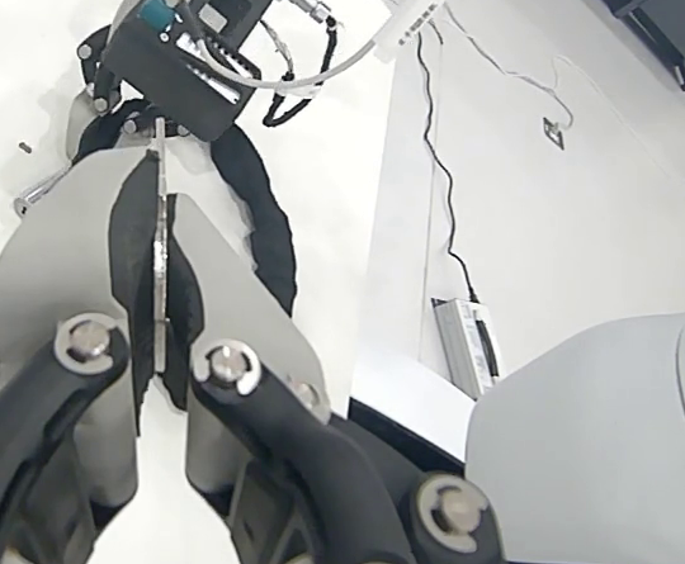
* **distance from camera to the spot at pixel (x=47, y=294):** 0.1 metres
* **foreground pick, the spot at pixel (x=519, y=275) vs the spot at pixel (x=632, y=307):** the spot at pixel (x=519, y=275)
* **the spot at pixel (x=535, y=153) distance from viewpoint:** 2.6 metres
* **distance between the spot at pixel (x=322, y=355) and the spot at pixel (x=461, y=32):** 2.5 metres
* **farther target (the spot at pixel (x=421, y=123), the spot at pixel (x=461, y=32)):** the spot at pixel (x=461, y=32)
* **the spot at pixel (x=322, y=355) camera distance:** 0.5 metres
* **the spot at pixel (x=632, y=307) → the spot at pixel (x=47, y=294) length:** 2.8 metres
